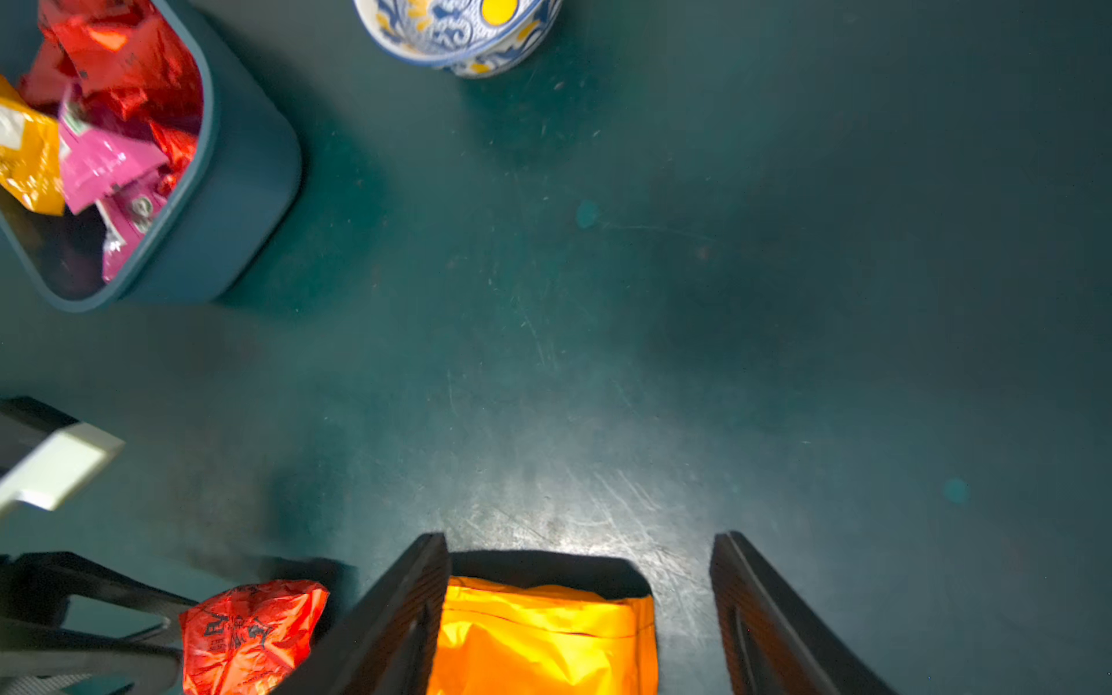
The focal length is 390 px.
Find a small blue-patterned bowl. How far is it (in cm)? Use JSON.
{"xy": [463, 30], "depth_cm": 22.8}
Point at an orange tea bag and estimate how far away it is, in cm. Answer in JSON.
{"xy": [541, 637], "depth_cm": 18.9}
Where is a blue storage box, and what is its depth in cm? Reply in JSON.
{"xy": [240, 180], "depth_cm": 22.9}
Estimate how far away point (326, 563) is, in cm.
25.1
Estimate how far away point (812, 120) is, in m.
0.198
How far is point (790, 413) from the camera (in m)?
0.192
